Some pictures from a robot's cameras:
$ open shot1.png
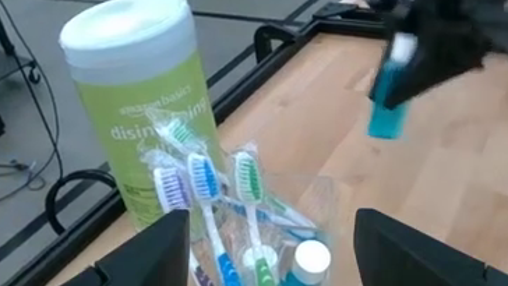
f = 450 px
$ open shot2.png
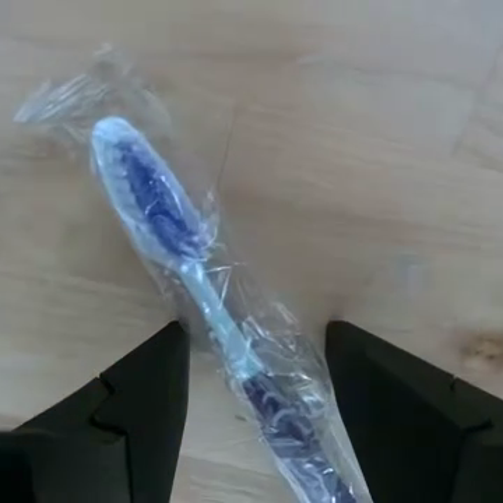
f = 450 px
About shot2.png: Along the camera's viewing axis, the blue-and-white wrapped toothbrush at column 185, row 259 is 101 millimeters out.
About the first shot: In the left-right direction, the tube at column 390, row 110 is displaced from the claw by 130 millimeters right.
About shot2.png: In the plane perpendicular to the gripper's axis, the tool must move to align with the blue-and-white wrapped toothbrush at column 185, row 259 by 17 millimeters left and 20 millimeters up.
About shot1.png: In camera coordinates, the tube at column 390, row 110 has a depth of 395 millimeters.
